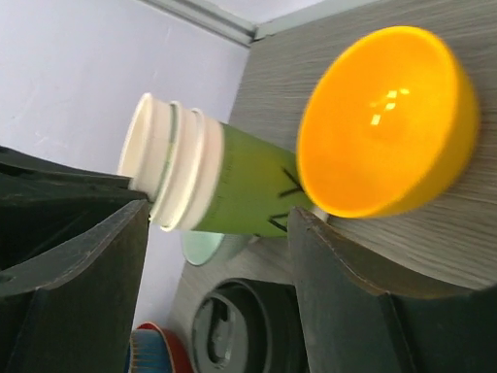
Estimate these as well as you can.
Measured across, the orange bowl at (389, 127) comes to 108 mm.
